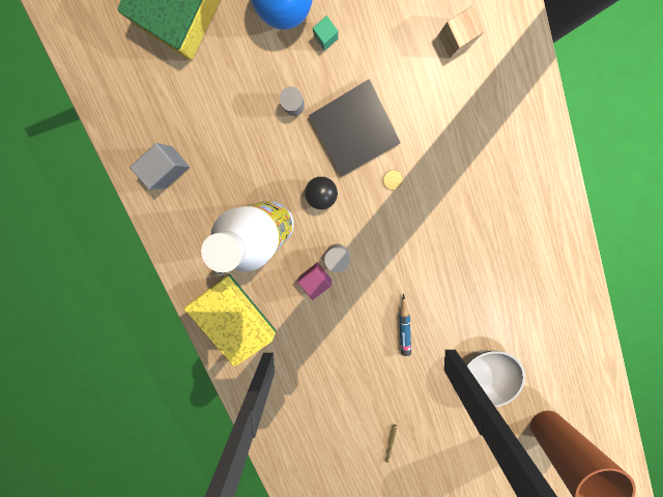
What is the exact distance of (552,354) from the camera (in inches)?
17.36

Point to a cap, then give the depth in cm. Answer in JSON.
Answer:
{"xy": [337, 258], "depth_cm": 39.3}

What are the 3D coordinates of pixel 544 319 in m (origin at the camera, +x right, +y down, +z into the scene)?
(0.288, 0.096, 0.431)

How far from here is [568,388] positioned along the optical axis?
0.451 meters

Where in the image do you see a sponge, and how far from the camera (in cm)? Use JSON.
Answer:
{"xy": [231, 320], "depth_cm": 40.9}

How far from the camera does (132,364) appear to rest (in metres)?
1.286

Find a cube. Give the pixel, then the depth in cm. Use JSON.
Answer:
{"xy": [314, 281], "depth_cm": 39.5}

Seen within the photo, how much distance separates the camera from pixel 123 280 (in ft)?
3.985

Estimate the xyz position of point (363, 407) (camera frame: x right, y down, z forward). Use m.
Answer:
(0.046, 0.232, 0.463)

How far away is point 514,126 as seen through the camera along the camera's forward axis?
38.3 centimetres

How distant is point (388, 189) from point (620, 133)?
1.170 meters

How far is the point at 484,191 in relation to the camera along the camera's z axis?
1.308 feet

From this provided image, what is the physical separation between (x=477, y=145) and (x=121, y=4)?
0.421m

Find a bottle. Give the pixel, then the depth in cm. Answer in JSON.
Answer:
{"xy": [249, 236], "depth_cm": 26.0}

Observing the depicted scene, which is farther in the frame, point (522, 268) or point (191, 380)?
point (191, 380)

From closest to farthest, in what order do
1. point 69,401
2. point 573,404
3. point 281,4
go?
point 281,4, point 573,404, point 69,401

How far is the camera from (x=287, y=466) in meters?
0.486

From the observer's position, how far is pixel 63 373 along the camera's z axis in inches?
51.17

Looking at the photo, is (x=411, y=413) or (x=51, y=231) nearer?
(x=411, y=413)

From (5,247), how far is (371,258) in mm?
1499

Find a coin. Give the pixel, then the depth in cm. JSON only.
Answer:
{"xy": [393, 180], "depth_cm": 39.6}

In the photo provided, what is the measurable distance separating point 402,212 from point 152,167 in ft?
0.987

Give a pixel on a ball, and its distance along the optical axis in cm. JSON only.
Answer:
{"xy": [321, 193], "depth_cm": 36.4}
